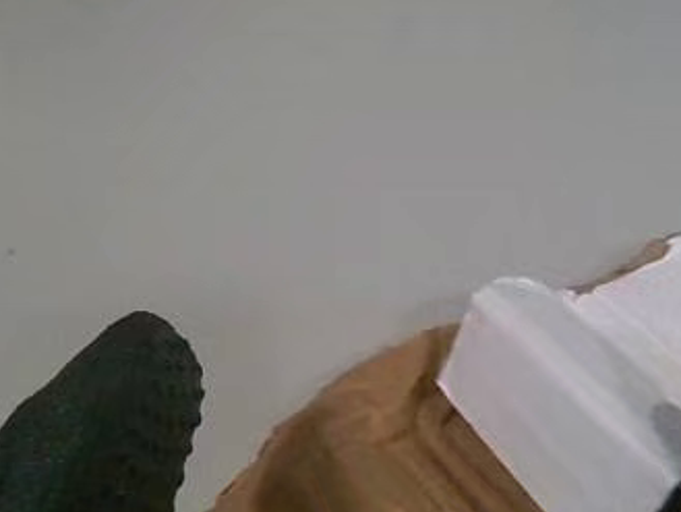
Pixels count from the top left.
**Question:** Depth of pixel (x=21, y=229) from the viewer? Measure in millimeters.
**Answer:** 216 millimeters

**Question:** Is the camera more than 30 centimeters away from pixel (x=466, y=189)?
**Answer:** No

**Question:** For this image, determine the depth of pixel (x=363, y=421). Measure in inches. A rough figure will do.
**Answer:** 5 inches

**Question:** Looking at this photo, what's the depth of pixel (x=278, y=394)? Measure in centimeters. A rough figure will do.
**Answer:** 14 centimeters

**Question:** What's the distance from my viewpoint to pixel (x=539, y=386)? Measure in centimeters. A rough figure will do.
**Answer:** 12 centimeters

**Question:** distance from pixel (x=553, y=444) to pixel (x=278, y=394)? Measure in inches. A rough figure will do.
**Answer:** 2 inches

